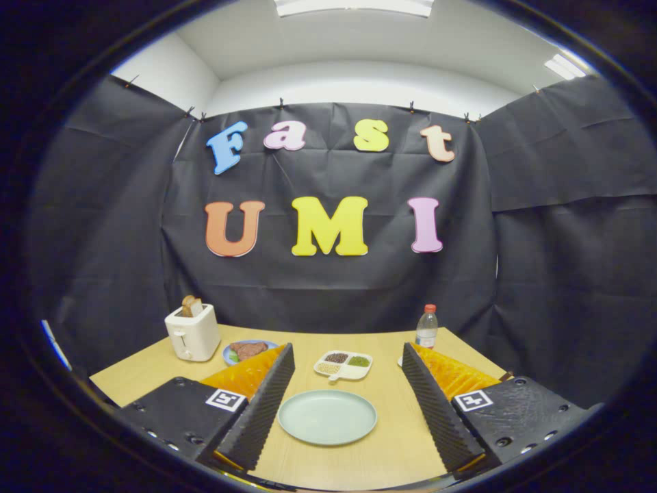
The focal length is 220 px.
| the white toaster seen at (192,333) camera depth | 514 mm. |
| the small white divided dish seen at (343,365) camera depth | 571 mm. |
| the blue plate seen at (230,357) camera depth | 560 mm. |
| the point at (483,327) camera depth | 898 mm. |
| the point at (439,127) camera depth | 1066 mm. |
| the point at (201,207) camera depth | 1023 mm. |
